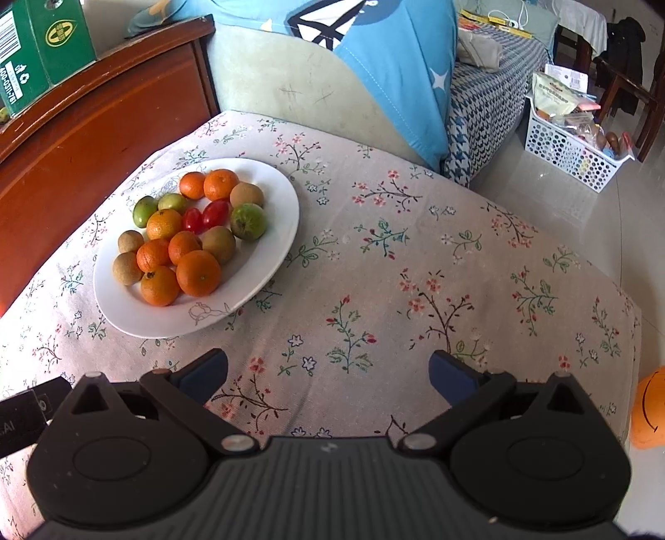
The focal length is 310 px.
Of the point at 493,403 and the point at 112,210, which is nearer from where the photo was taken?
the point at 493,403

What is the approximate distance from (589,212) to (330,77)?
1055 mm

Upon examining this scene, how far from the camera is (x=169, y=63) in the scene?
284mm

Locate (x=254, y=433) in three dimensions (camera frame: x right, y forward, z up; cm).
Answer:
(-4.5, 16.7, -9.4)

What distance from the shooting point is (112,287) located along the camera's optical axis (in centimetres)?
22.3

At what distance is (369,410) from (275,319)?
0.09 meters

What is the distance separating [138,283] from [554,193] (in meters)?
1.18

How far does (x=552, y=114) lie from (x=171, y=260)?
1111mm

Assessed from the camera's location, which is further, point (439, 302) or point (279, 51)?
point (279, 51)

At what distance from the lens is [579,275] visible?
20.3cm

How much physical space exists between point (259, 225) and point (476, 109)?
39.0 cm

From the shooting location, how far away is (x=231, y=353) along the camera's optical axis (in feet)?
0.65

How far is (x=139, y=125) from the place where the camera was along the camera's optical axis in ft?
1.00

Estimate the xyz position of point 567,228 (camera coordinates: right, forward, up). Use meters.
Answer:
(0.788, 0.782, 0.166)

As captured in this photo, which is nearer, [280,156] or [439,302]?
[439,302]

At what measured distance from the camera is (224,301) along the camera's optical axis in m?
0.20

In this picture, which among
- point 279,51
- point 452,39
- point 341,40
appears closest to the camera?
point 452,39

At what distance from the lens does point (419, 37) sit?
0.19m

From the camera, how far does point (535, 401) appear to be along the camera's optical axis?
63mm

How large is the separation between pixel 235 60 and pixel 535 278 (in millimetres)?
414

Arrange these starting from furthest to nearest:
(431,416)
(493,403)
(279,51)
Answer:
(279,51) → (431,416) → (493,403)

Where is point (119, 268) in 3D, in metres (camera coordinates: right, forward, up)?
(-0.173, 0.215, 0.009)

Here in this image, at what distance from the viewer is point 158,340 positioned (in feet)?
0.68
